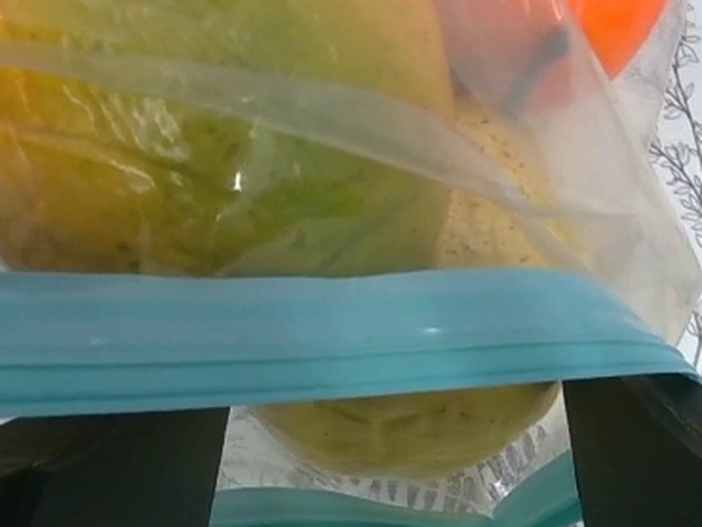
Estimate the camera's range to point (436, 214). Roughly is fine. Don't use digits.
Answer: One hundred thirty millimetres
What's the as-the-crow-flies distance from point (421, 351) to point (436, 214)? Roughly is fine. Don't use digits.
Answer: Thirty-five millimetres
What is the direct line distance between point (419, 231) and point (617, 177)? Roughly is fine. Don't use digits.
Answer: Eighty-five millimetres
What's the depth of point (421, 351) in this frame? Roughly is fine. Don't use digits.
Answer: One hundred one millimetres
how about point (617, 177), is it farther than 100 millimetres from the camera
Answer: Yes
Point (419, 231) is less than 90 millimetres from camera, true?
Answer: No
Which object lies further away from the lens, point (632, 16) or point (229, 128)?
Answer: Point (632, 16)
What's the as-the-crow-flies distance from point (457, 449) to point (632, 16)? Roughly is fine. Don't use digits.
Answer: Ninety-one millimetres
